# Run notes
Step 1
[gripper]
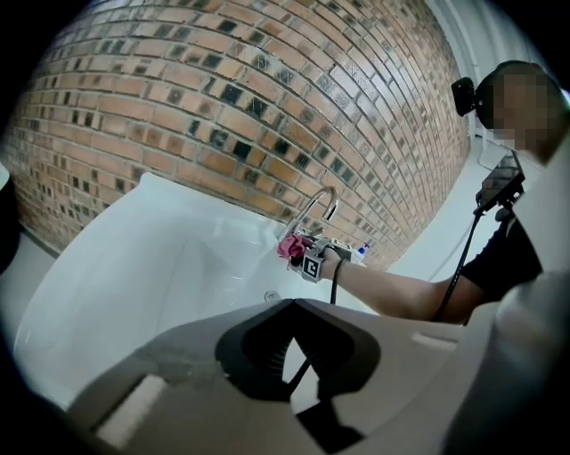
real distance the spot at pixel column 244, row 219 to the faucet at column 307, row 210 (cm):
21
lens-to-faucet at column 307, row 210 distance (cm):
43
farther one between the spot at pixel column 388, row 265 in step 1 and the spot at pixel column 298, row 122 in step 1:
spot at pixel column 388, row 265 in step 1
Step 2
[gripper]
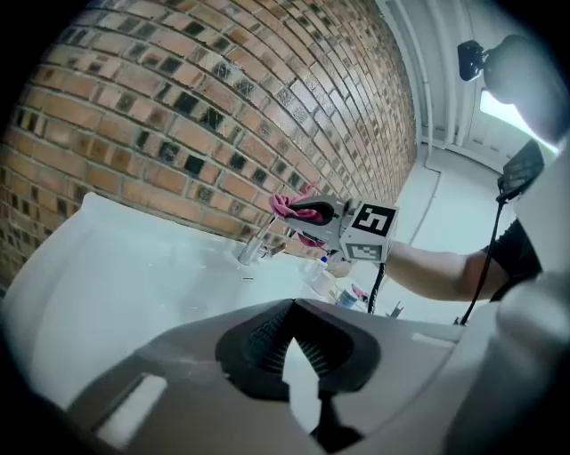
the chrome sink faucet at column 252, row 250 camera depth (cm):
43
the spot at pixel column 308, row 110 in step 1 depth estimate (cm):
31
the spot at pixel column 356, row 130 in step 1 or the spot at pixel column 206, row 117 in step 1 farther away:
spot at pixel column 356, row 130 in step 1
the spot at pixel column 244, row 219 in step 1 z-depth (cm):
44
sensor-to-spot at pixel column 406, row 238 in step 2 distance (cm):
114
